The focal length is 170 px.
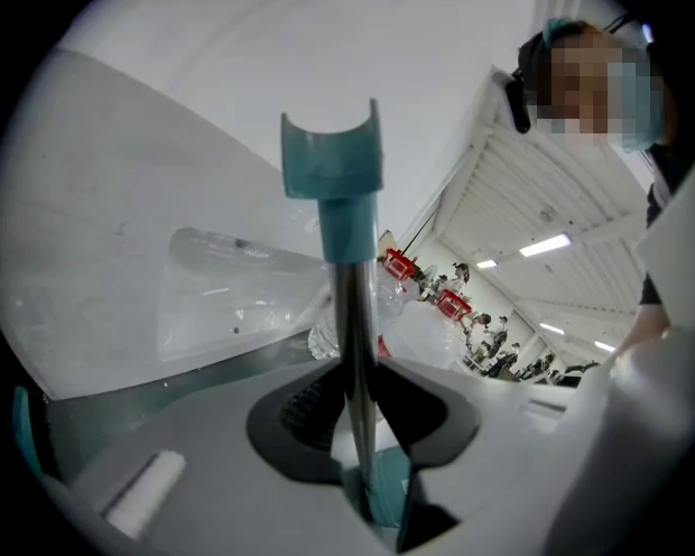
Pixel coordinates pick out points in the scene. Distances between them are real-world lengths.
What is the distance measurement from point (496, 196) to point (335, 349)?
3.448m

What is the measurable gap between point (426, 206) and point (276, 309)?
6.298 ft

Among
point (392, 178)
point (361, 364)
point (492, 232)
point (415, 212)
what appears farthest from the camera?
point (492, 232)

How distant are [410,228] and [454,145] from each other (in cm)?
98.8

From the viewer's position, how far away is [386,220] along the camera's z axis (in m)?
1.185

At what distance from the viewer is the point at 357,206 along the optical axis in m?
0.062

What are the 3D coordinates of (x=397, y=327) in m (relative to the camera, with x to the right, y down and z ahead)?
(0.186, 0.188, 0.603)

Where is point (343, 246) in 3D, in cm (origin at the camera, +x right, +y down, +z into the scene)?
(-0.2, -1.3, 6.7)

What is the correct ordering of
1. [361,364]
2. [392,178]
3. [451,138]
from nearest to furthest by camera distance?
[361,364], [392,178], [451,138]

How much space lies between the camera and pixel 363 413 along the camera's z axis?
0.100m

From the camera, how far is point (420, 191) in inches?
52.54

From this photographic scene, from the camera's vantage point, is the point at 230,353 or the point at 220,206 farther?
the point at 230,353

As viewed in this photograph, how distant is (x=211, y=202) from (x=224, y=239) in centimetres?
6.4

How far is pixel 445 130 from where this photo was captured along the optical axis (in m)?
0.860

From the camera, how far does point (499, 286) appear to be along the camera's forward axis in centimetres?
476.3

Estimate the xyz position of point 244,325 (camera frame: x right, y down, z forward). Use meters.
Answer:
(-0.282, 0.131, 0.418)

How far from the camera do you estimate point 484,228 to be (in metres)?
3.195

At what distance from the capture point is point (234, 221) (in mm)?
208

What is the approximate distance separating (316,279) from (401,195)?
0.957 m

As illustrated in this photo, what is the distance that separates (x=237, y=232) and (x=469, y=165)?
10.188 ft

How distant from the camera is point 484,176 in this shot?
78.90 inches

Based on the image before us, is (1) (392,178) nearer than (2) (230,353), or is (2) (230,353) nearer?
(2) (230,353)
